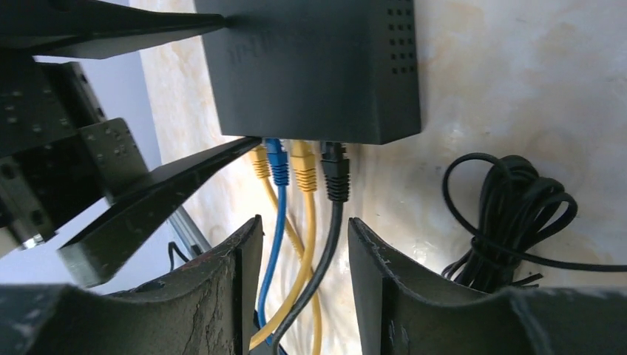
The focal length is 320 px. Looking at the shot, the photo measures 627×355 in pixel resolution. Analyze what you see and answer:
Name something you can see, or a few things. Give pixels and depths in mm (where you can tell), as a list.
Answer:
- black plug (336, 174): 155 mm
- coiled black cord (510, 222)

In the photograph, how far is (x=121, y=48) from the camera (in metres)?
0.166

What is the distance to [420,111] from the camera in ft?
0.419

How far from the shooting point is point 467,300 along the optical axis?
6.3 centimetres

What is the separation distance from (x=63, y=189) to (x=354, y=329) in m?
0.185

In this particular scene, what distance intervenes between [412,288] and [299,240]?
0.563 ft

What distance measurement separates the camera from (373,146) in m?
0.154

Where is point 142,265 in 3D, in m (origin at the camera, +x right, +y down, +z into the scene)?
(-0.392, 0.197, 0.725)

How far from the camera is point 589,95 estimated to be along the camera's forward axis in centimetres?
8.5

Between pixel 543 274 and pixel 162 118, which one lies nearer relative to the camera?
pixel 543 274

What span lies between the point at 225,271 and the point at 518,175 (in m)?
0.092

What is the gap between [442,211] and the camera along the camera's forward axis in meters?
0.133

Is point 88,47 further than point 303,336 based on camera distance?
No

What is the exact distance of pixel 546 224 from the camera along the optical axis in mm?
99

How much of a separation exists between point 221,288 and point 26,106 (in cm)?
12.0

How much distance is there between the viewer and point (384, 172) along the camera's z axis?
0.501 ft

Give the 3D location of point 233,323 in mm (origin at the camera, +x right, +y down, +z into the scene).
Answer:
(-23, 41, 90)

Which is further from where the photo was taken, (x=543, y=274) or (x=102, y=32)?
(x=102, y=32)
